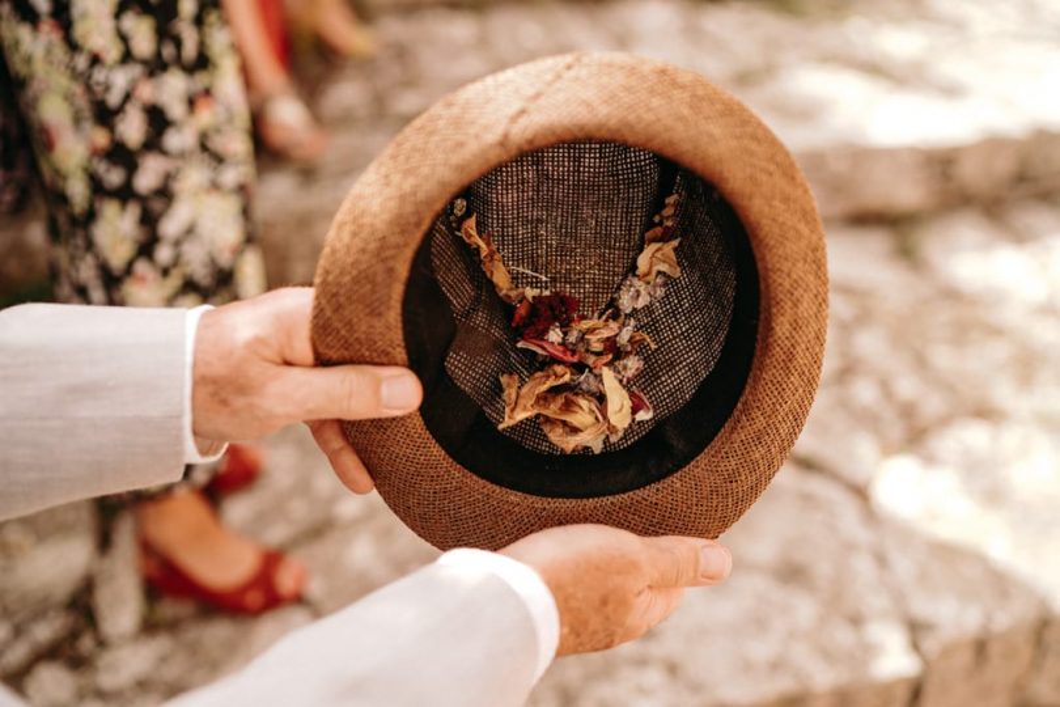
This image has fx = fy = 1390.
How long would the white shirt cuff at (189, 377) be if I held it up to a ruler? Tell me briefly.
It's 8.8 cm long.
Quick check: how far is the white shirt cuff at (189, 377) from the straw hat at (584, 246)? Tell me briefly.
Straight line: 23.5 cm.
How wide is the straw hat at (584, 246), so I know how far to open the claw? Tell me briefly.
Maybe 26.7 cm.
